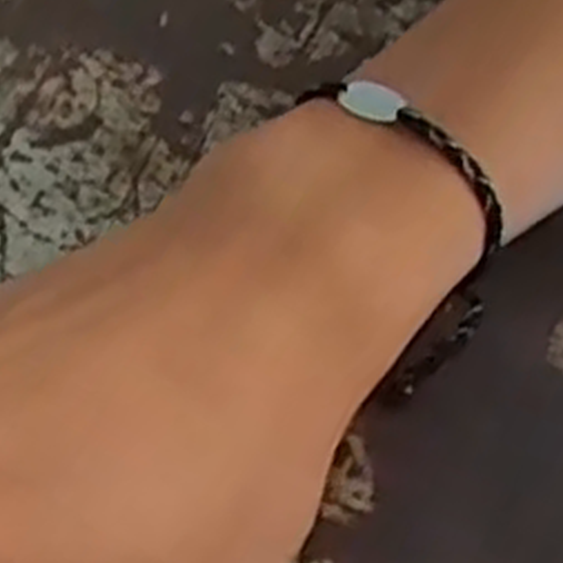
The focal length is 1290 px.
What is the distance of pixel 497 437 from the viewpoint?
26.5 centimetres

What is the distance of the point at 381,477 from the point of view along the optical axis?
25.7 cm

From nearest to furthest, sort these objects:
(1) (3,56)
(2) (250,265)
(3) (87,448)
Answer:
(3) (87,448) < (2) (250,265) < (1) (3,56)

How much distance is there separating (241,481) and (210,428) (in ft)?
0.034

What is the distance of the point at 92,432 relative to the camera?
209mm

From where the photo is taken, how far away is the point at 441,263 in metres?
0.246

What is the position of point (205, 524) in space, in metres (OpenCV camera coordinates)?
(-0.012, 0.039, 0.214)

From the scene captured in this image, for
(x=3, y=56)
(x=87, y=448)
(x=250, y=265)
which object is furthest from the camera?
(x=3, y=56)

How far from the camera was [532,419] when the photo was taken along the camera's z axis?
268 mm

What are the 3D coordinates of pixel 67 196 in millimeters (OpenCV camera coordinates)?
(-49, -19, 293)

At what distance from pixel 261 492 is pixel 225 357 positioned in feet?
0.077

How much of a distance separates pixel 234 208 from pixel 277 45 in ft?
0.326

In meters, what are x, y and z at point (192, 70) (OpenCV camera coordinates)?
(-0.022, -0.052, 0.318)

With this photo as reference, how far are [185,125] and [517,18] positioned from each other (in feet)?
0.263

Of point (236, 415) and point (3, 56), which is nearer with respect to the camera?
point (236, 415)

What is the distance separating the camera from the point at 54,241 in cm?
28.5

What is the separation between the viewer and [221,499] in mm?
216

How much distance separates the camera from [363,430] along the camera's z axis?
0.854 feet

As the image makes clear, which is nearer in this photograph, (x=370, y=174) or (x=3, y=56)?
(x=370, y=174)

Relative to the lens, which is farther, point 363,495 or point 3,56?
point 3,56

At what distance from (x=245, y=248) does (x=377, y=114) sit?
4.2 cm

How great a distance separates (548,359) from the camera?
0.902 feet
